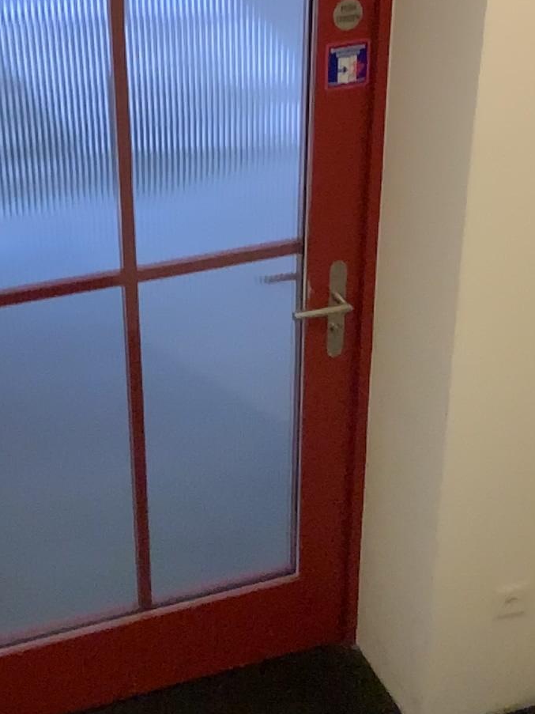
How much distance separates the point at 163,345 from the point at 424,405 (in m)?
1.70

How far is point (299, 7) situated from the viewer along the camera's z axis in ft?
10.2

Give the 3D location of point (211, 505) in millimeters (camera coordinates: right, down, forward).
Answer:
(-163, 427, 3677)

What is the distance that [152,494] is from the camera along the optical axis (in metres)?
3.69

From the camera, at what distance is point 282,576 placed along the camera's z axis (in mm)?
3149

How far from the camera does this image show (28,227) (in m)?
4.28

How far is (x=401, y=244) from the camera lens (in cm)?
254

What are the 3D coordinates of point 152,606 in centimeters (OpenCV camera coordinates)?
(-27, 59, 303)

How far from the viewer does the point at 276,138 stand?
11.5 feet

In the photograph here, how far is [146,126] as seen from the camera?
3.94 metres

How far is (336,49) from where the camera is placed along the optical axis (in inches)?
95.2

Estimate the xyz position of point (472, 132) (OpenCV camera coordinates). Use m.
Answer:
(0.35, -0.39, 2.20)

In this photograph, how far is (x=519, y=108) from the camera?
2.20 metres
